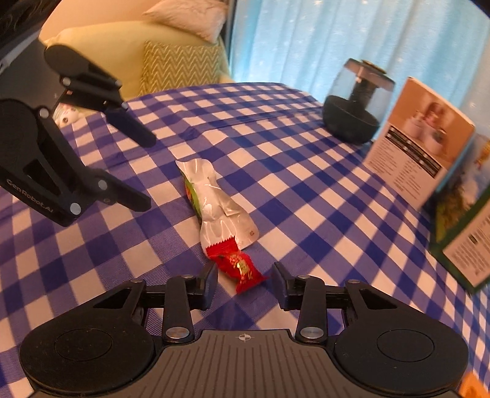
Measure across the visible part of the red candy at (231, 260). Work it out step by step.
True span ≈ 4.2 cm
Edge pixels: (217, 243), (253, 287)
Apparent span = sqrt((253 - 217)^2 + (287 - 243)^2) = 57 px
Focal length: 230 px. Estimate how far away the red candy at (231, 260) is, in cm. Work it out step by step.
Distance from the camera = focal length * true span / apparent span = 230 * 4.2 / 57 = 16.9 cm
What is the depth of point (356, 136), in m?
0.385
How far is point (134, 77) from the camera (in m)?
0.948
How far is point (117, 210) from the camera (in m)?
0.192
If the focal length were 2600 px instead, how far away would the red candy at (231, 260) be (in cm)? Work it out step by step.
Distance from the camera = focal length * true span / apparent span = 2600 * 4.2 / 57 = 191.6 cm
